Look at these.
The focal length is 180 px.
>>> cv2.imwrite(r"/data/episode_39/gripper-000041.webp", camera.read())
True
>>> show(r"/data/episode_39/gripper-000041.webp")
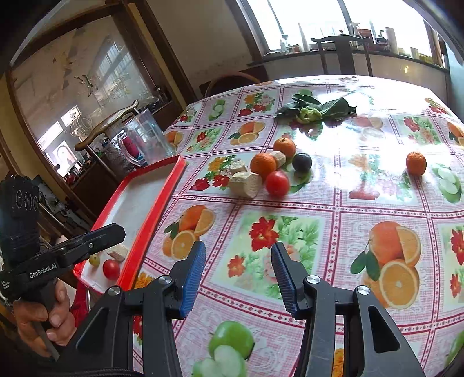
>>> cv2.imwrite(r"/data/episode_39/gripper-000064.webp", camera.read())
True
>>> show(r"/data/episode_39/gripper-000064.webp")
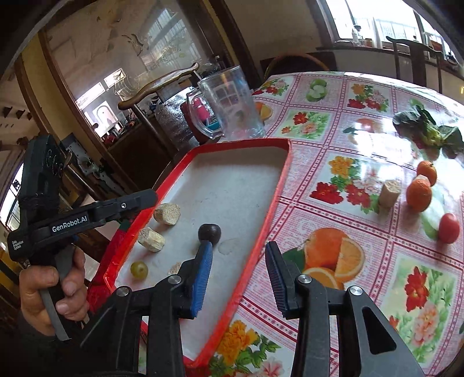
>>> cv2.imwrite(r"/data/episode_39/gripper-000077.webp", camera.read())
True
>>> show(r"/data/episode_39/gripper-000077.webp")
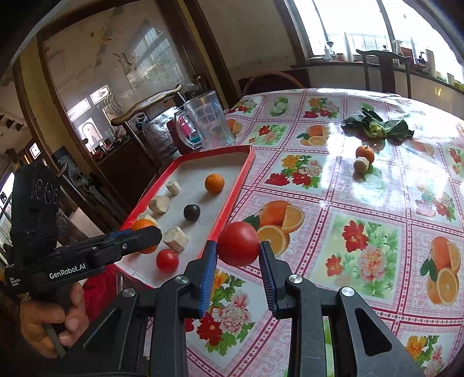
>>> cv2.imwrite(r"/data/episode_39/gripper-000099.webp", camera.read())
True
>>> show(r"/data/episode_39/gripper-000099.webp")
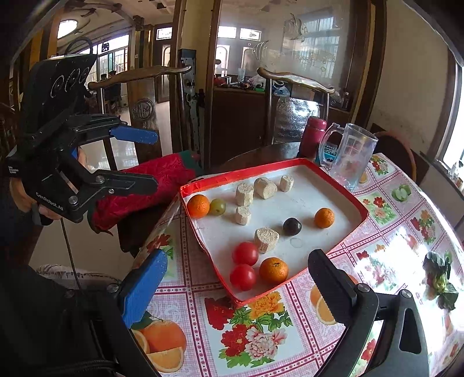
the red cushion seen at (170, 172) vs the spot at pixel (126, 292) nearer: the spot at pixel (126, 292)
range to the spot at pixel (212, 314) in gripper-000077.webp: 6.5 inches
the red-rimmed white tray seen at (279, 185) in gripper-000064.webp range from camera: 7.6 inches
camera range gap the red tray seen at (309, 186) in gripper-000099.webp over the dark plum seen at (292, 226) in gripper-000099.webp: 4.2 inches
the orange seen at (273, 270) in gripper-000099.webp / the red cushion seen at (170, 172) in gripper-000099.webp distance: 24.4 inches
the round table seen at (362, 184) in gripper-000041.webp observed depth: 7.0 inches
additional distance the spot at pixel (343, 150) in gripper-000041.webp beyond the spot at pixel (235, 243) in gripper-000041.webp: 1.3 inches
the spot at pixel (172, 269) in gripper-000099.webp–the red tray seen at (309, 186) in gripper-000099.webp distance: 12.1 inches
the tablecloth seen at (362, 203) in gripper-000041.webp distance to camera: 6.5 inches
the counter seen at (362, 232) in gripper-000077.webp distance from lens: 6.7 inches
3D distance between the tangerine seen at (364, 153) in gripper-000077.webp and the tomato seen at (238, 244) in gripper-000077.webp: 10.0 inches
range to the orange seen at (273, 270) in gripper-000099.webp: 7.4 inches
